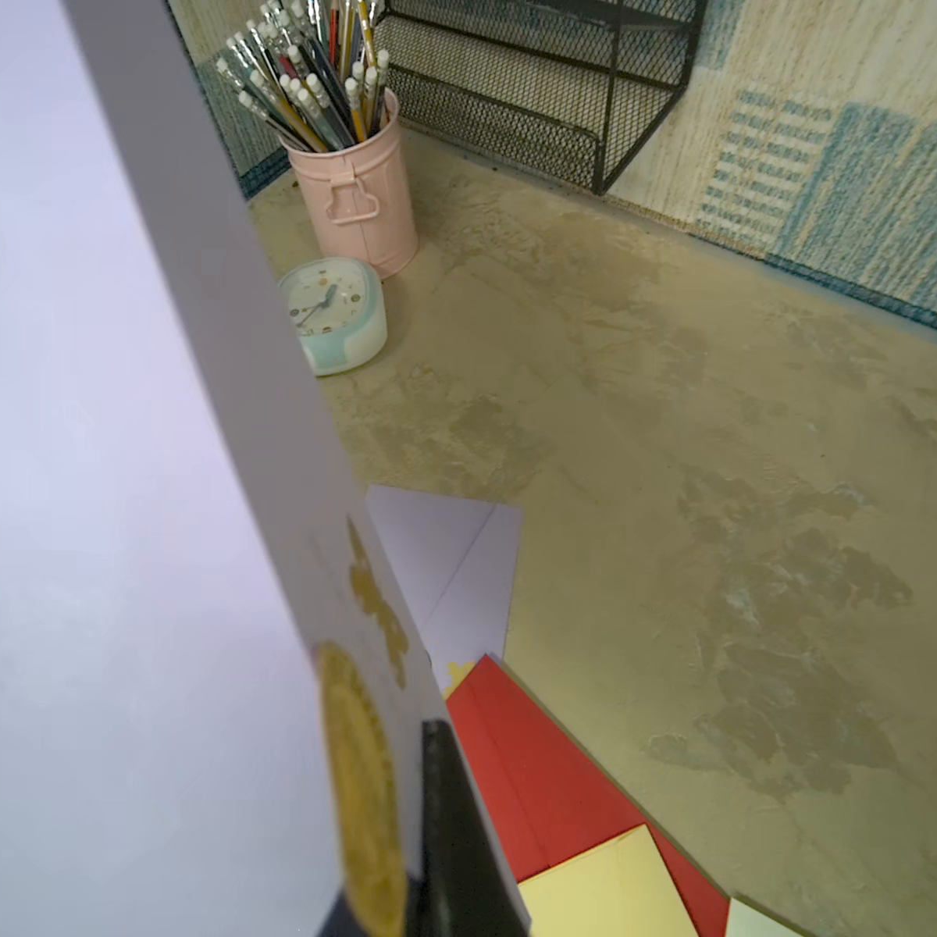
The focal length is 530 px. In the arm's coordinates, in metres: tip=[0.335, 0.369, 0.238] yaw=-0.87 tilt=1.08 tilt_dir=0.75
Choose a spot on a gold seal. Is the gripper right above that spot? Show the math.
Gold seal: at (362, 796)
Going straight down, the gripper lands at: (461, 827)
Offset right in the image ≈ -0.005 m
Offset up in the image ≈ -0.008 m (measured parallel to the ground, though from here the point appears above the landing spot)
Image right, in the arm's axes = (cos(yaw), sin(yaw)) = (cos(-0.87), sin(-0.87)) = (0.645, -0.764)
Image up, in the arm's axes = (-sin(yaw), cos(yaw)) = (0.764, 0.645)
Move = offset right * image right + offset up * image up = -0.005 * (0.645, -0.764) + (-0.008) * (0.764, 0.645) = (-0.009, -0.001) m
New position = tip + move = (0.335, 0.369) + (-0.009, -0.001) = (0.326, 0.368) m
Length of the move = sqrt((-0.009)^2 + (-0.001)^2) = 0.009 m
Lined up (within 0.02 m)? 0.009 < 0.02, so yes
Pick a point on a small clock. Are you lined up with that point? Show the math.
Small clock: at (333, 317)
Going straight down, the gripper lands at: (461, 827)
Offset right in the image ≈ -0.086 m
Offset up in the image ≈ 0.316 m
Image right, in the arm's axes = (cos(yaw), sin(yaw)) = (cos(-0.87), sin(-0.87)) = (0.645, -0.764)
Image up, in the arm's axes = (-sin(yaw), cos(yaw)) = (0.764, 0.645)
Move = offset right * image right + offset up * image up = -0.086 * (0.645, -0.764) + 0.316 * (0.764, 0.645) = (0.186, 0.270) m
New position = tip + move = (0.335, 0.369) + (0.186, 0.270) = (0.521, 0.639) m
Length of the move = sqrt(0.186^2 + 0.270^2) = 0.328 m
Lined up (within 0.02 m)? 0.328 >= 0.02, so no
